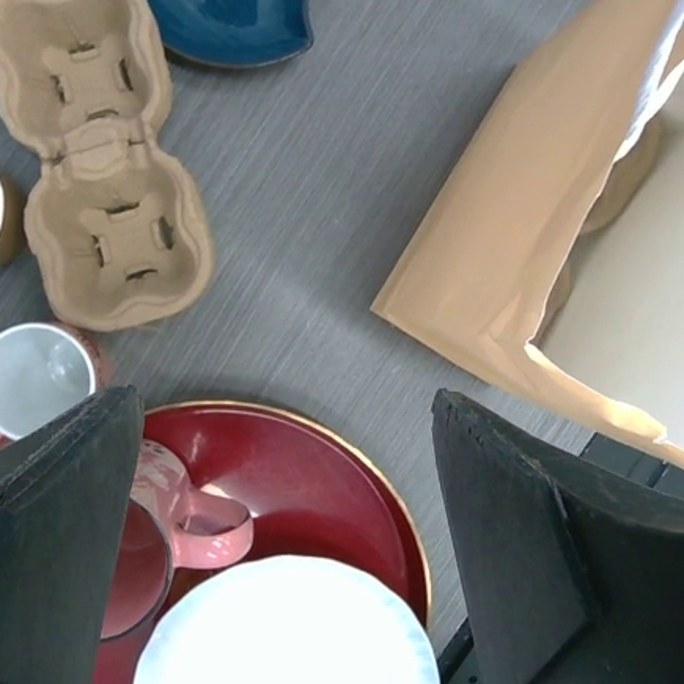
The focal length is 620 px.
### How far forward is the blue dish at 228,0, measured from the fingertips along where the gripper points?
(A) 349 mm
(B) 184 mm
A

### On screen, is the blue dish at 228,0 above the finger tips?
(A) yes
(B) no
A

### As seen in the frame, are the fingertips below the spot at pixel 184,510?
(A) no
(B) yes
A

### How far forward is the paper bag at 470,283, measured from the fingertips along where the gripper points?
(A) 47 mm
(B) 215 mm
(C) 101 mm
C

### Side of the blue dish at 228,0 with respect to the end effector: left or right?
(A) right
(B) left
B

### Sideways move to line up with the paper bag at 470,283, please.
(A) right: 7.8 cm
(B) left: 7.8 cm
A

